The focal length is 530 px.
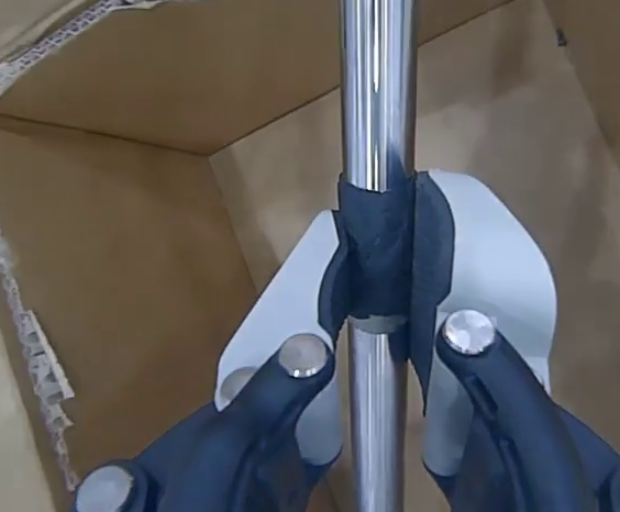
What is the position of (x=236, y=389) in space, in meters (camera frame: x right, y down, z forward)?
(-0.011, 0.021, 0.088)

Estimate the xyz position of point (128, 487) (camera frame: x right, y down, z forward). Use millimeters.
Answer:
(-23, 30, 77)

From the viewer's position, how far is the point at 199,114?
28.2 centimetres

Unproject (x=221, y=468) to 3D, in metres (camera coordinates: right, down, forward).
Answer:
(-0.011, 0.027, 0.074)

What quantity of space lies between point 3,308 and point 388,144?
15.9 cm

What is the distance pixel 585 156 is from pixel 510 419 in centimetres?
22.6

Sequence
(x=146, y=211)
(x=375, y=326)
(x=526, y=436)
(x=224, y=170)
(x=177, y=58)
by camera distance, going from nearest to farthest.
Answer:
(x=526, y=436) < (x=375, y=326) < (x=177, y=58) < (x=146, y=211) < (x=224, y=170)

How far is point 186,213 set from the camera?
0.301 metres

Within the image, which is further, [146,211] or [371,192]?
[146,211]

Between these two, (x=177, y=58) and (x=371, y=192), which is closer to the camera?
(x=371, y=192)

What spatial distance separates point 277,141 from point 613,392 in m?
0.233

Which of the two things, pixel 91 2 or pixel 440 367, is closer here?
pixel 440 367

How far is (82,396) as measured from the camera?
21.2cm

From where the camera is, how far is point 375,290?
12.2 cm

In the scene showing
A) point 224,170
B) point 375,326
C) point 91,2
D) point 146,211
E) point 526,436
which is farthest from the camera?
point 224,170

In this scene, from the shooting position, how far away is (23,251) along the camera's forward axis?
21.2cm

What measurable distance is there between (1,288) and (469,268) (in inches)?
6.87

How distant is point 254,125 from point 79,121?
10.0 cm

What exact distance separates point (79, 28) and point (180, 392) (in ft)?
0.508

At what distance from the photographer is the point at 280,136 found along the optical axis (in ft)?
1.062

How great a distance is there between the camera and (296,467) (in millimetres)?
87

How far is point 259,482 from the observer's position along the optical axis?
78 millimetres

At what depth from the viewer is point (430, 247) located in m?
0.104
